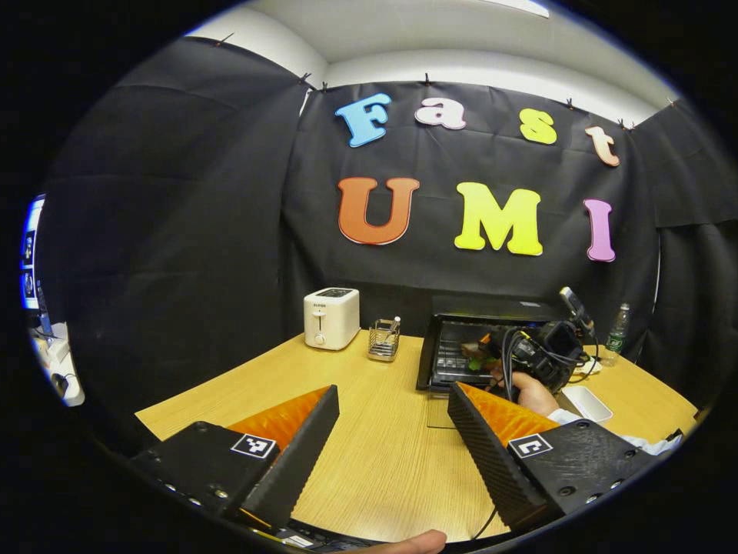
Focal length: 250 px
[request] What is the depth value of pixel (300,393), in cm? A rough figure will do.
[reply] Approx. 41 cm.
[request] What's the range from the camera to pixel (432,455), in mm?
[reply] Approx. 246 mm.
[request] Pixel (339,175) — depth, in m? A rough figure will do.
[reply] Approx. 0.94 m.
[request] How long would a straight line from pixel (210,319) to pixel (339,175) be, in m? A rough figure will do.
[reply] Approx. 0.80 m.
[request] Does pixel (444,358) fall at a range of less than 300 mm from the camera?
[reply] No.
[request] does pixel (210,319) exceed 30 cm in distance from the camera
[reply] Yes.
